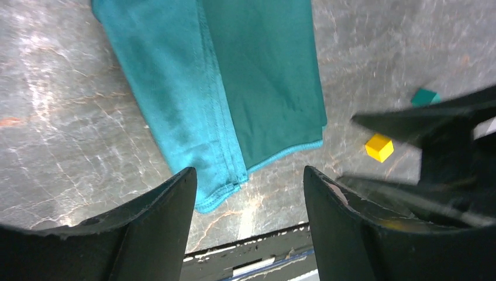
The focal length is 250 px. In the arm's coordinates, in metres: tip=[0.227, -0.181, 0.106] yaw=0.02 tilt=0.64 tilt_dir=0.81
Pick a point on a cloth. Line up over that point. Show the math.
Cloth: at (217, 57)
Where the gripper would land: (200, 122)
Error right in the picture ≈ 0.019 m
Error up in the picture ≈ 0.055 m
Picture right, in the arm's axes = (cos(yaw), sin(yaw)) = (cos(0.02), sin(0.02)) = (1.000, 0.020)
Picture up, in the arm's axes = (-sin(yaw), cos(yaw)) = (-0.020, 1.000)
Move = error right × picture right + error up × picture up = 0.019 × (1.000, 0.020) + 0.055 × (-0.020, 1.000) = (0.018, 0.055) m
New position = tip + move = (0.227, -0.181) + (0.018, 0.055) = (0.245, -0.126) m
Length of the move = √(0.018² + 0.055²) = 0.058 m
Lined up before the move (within 0.02 m)? 0.058 ≥ 0.02, so no
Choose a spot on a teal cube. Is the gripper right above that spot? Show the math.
Teal cube: at (426, 96)
Where the gripper would land: (200, 122)
Error right in the picture ≈ 0.333 m
Error up in the picture ≈ -0.019 m (measured in the arm's xy plane; from this camera angle, the point appears above the landing spot)
Picture right, in the arm's axes = (cos(yaw), sin(yaw)) = (cos(0.02), sin(0.02)) = (1.000, 0.020)
Picture up, in the arm's axes = (-sin(yaw), cos(yaw)) = (-0.020, 1.000)
Move = error right × picture right + error up × picture up = 0.333 × (1.000, 0.020) + (-0.019) × (-0.020, 1.000) = (0.333, -0.012) m
New position = tip + move = (0.227, -0.181) + (0.333, -0.012) = (0.560, -0.193) m
Length of the move = √(0.333² + (-0.012)²) = 0.333 m
Lined up (within 0.02 m)? 0.333 ≥ 0.02, so no
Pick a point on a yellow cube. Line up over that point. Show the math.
Yellow cube: at (379, 148)
Where the gripper would land: (200, 122)
Error right in the picture ≈ 0.245 m
Error up in the picture ≈ -0.080 m
Picture right, in the arm's axes = (cos(yaw), sin(yaw)) = (cos(0.02), sin(0.02)) = (1.000, 0.020)
Picture up, in the arm's axes = (-sin(yaw), cos(yaw)) = (-0.020, 1.000)
Move = error right × picture right + error up × picture up = 0.245 × (1.000, 0.020) + (-0.080) × (-0.020, 1.000) = (0.247, -0.075) m
New position = tip + move = (0.227, -0.181) + (0.247, -0.075) = (0.474, -0.256) m
Length of the move = √(0.247² + (-0.075)²) = 0.258 m
Lined up before the move (within 0.02 m)? 0.258 ≥ 0.02, so no
